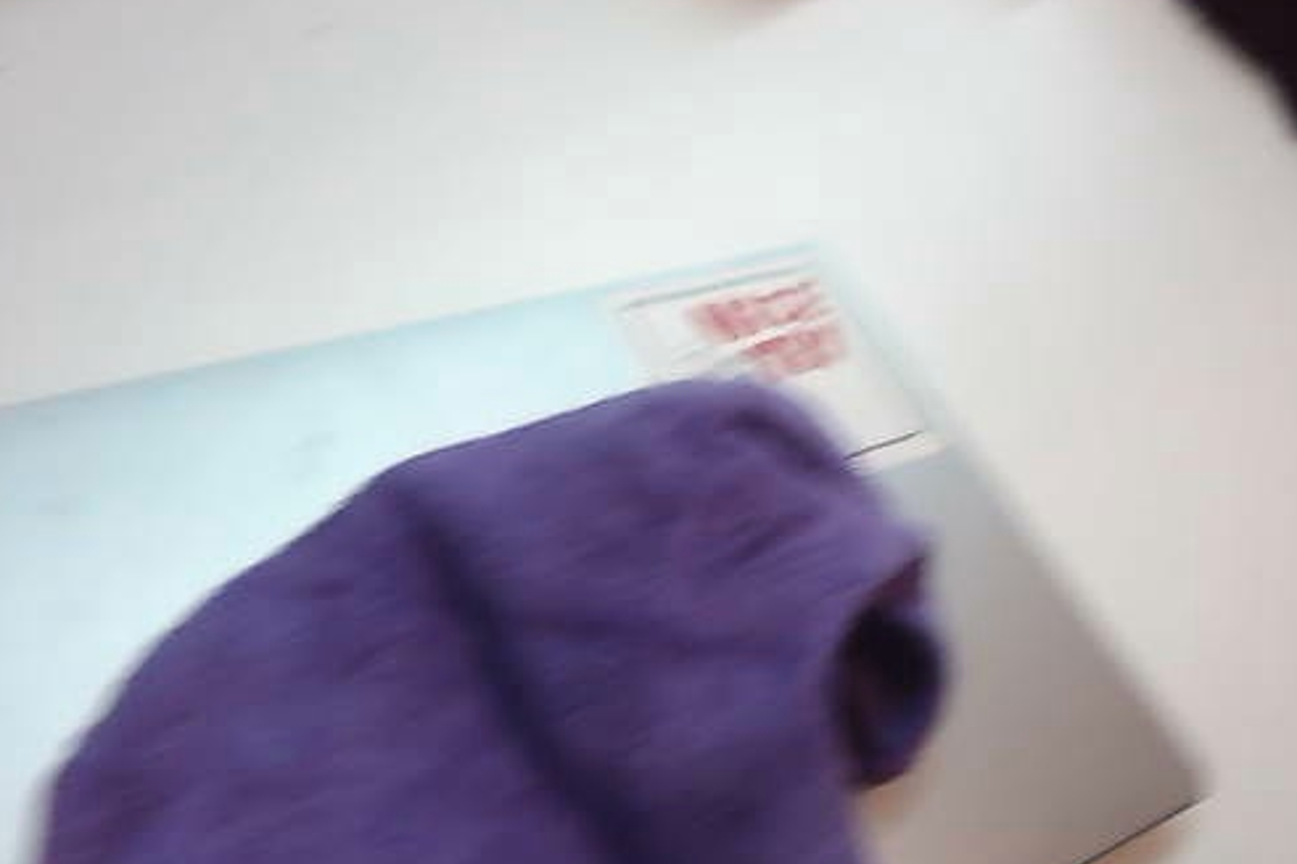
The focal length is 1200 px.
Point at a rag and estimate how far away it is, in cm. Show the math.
Location: (492, 754)
Edge pixels: (62, 764), (910, 764)
Apparent size = 910 - 62 = 848 px
Physical size ~ 20.8 cm
Depth = focal length * physical size / apparent size = 1200 * 20.8 / 848 = 29.4 cm
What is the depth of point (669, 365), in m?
0.391
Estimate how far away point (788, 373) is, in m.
0.403
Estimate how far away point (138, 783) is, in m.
0.274
